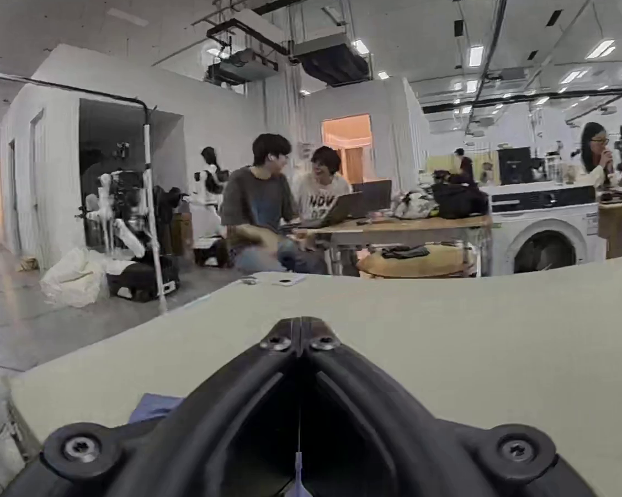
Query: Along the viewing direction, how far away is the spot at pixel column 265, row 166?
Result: 1985 millimetres.
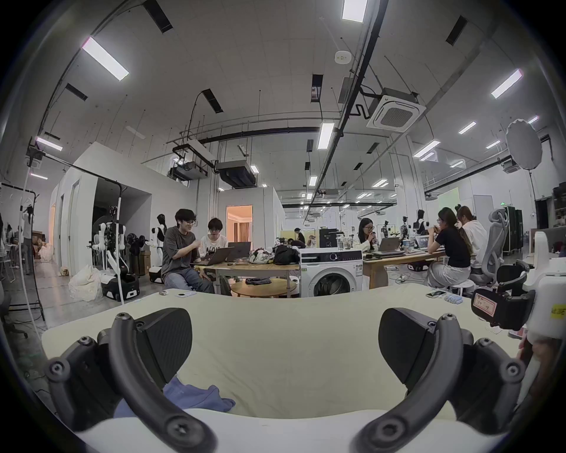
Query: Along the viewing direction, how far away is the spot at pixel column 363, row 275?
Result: 1469 millimetres.
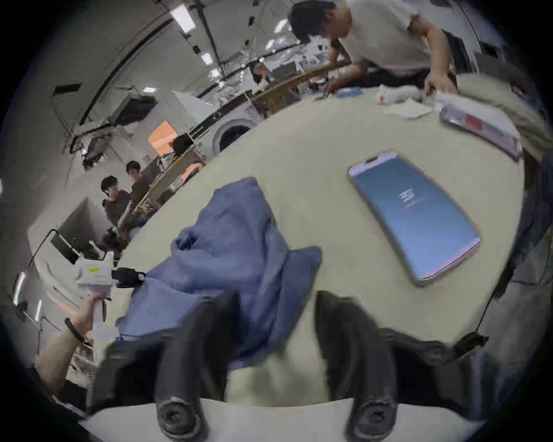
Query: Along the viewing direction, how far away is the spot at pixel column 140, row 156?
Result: 4371 millimetres.
